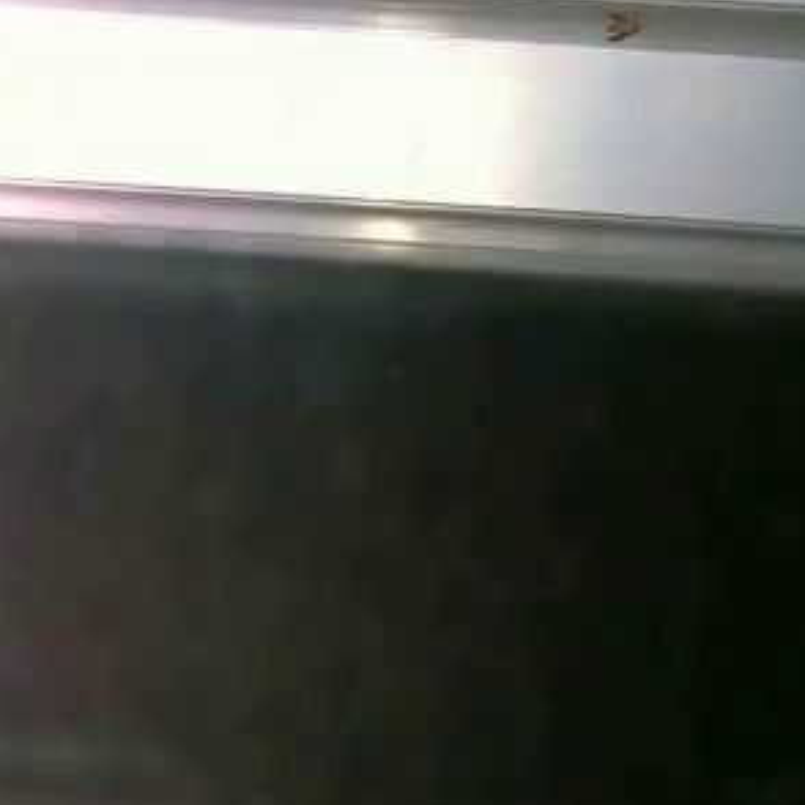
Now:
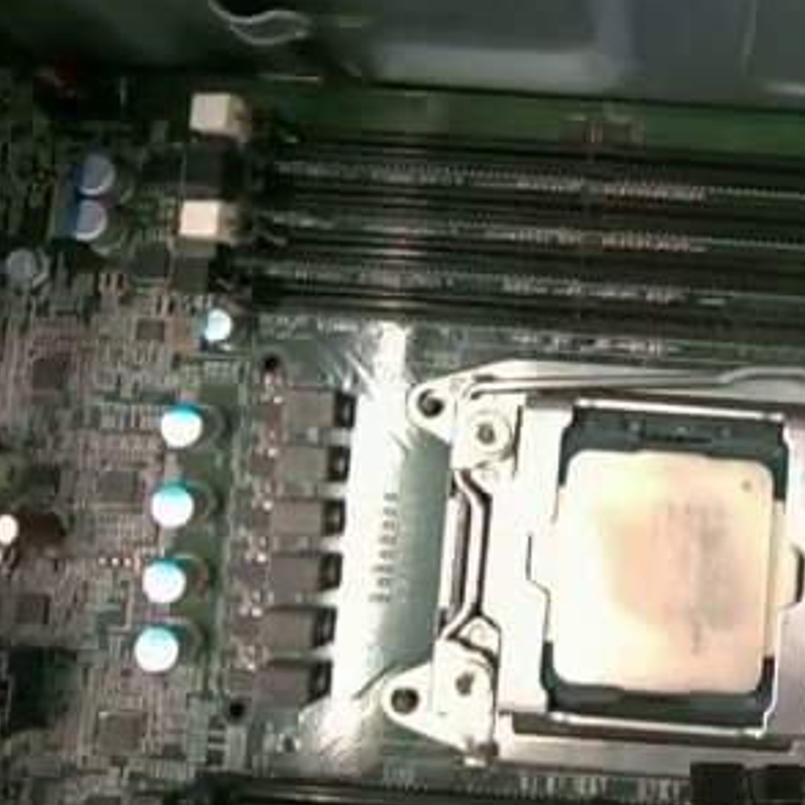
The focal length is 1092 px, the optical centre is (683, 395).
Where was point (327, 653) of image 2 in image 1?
out of view
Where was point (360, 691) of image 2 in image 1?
out of view
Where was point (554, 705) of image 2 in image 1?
out of view
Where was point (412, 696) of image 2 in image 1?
out of view
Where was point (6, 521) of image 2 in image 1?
out of view
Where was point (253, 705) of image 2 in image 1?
out of view
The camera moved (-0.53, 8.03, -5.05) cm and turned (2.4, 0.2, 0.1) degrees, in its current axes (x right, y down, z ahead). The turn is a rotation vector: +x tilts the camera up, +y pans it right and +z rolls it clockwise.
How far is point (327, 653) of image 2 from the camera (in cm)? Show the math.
In image 1: out of view, so can't triangulate
Estimated depth ≈ 20.4 cm
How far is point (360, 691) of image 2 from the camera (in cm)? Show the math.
In image 1: out of view, so can't triangulate
Estimated depth ≈ 20.4 cm
